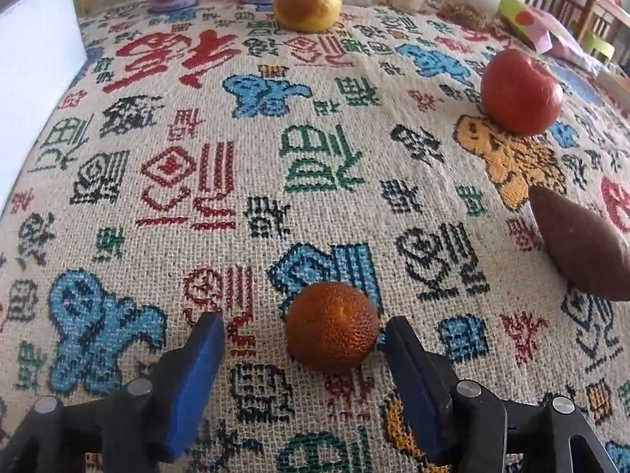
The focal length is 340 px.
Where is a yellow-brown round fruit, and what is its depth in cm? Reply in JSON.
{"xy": [332, 325], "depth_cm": 9.9}
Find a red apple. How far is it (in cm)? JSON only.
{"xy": [521, 94], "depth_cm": 18.0}
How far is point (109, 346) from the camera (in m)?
0.11
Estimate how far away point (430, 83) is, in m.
0.24
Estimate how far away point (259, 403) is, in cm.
10.7
